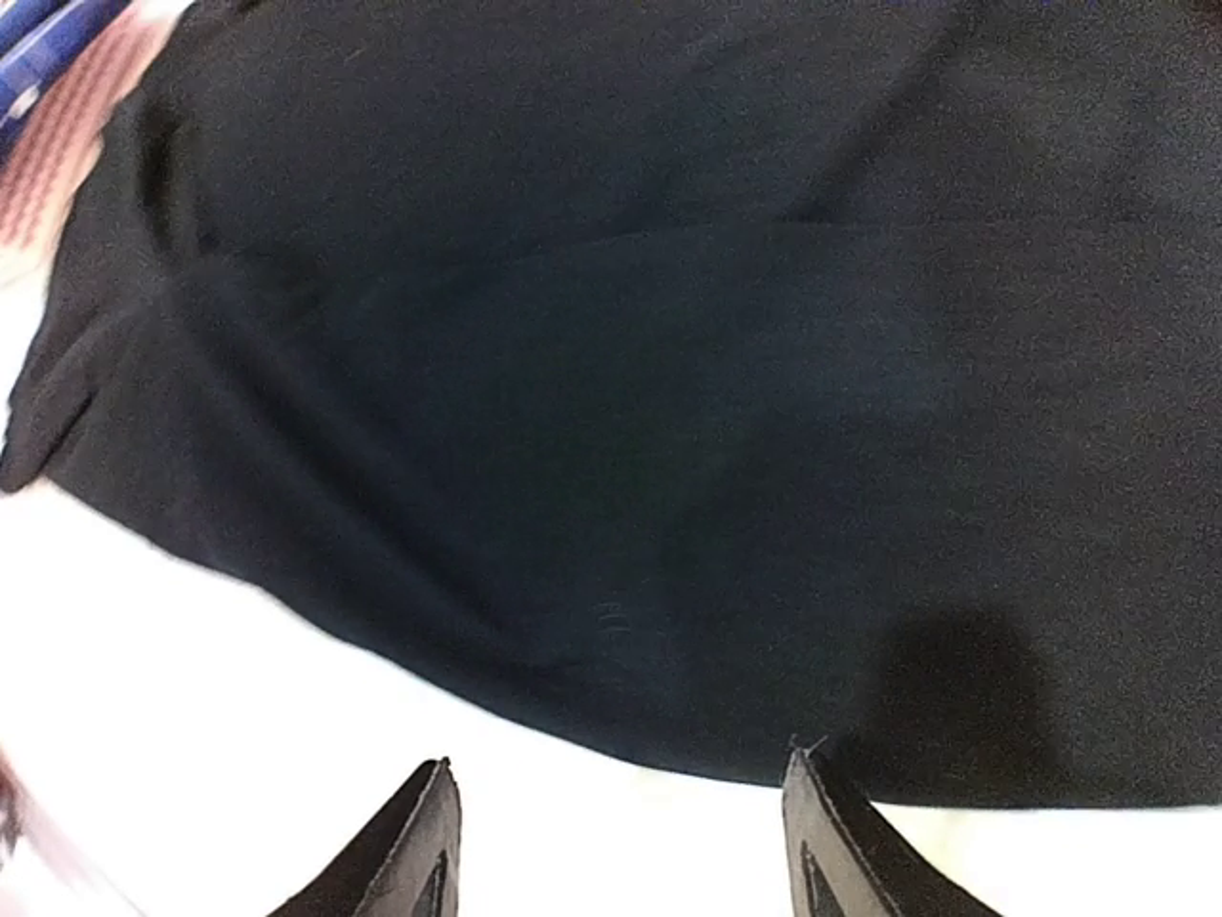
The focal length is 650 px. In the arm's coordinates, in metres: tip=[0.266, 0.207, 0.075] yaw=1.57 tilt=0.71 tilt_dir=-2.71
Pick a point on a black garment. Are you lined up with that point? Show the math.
Black garment: at (715, 381)
Going straight down, the gripper lands at: (708, 716)
Offset right in the image: about 0.005 m
Offset up in the image: about 0.084 m
Image right, in the arm's axes = (cos(yaw), sin(yaw)) = (cos(1.57), sin(1.57)) = (0.001, 1.000)
Image up, in the arm's axes = (-sin(yaw), cos(yaw)) = (-1.000, 0.001)
Move = offset right * image right + offset up * image up = 0.005 * (0.001, 1.000) + 0.084 * (-1.000, 0.001) = (-0.084, 0.005) m
New position = tip + move = (0.266, 0.207) + (-0.084, 0.005) = (0.182, 0.212) m
Distance to move = sqrt((-0.084)^2 + 0.005^2) = 0.084 m
Lined up (within 0.02 m)? 0.084 >= 0.02, so no
